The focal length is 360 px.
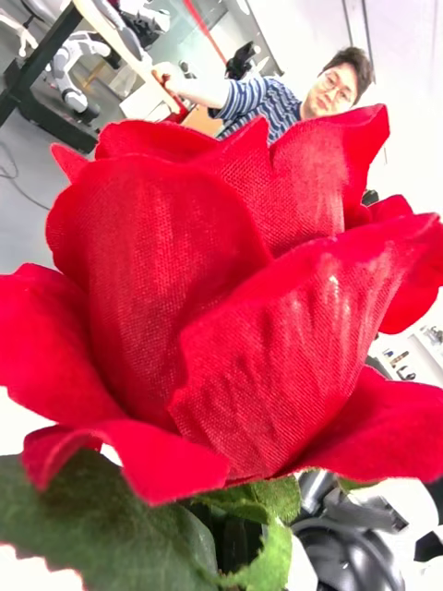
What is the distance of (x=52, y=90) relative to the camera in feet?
10.25

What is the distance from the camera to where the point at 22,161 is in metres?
2.40

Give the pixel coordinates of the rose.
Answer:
[231, 306]

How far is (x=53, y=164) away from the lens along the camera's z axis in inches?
107.22

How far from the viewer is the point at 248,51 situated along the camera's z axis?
181.3cm

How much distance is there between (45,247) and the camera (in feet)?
6.58

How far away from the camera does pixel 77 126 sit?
3085mm

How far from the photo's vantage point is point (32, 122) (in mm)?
2899

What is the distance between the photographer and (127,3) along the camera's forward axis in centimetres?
243.0
